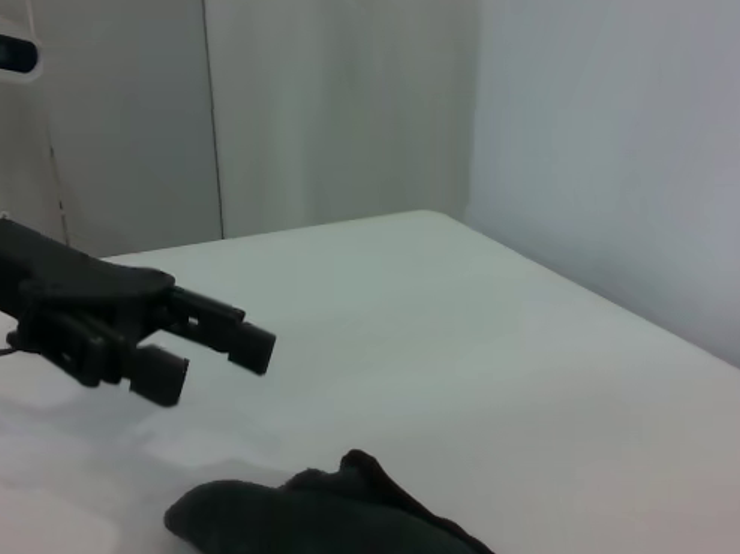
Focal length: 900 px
Compare the depth of the point at (364, 8) and the point at (508, 545). Which is farther?

Looks like the point at (364, 8).

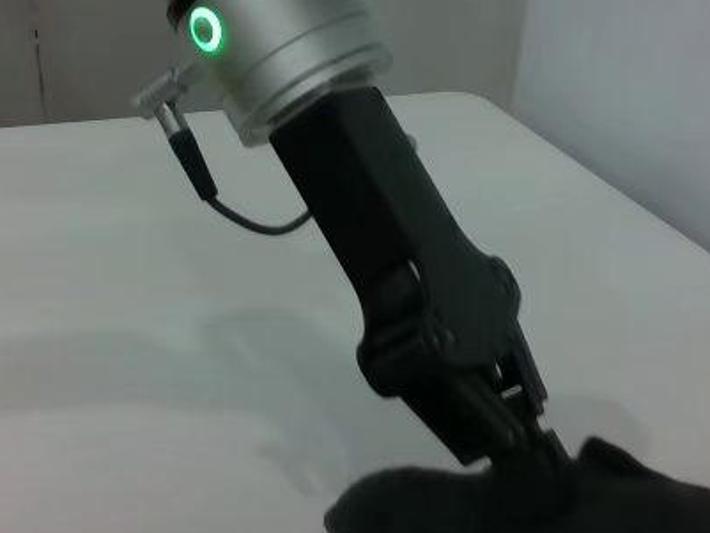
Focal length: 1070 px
Compare the depth of the point at (66, 32) and the point at (571, 450). Which is farther?

Looks like the point at (66, 32).

